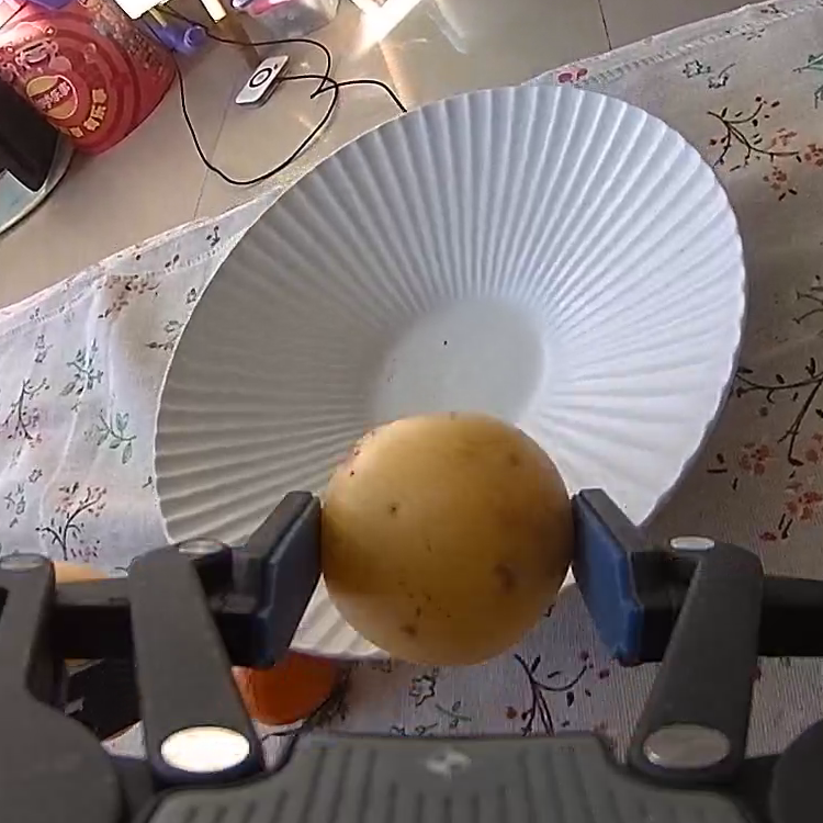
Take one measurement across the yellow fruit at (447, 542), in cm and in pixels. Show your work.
Physical size ~ 4.3 cm
Endpoints: (447, 414), (447, 664)
Size in the image = 664 - 414 = 250 px
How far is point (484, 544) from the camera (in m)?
0.124
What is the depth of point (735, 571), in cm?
8.9
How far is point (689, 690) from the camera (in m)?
0.065
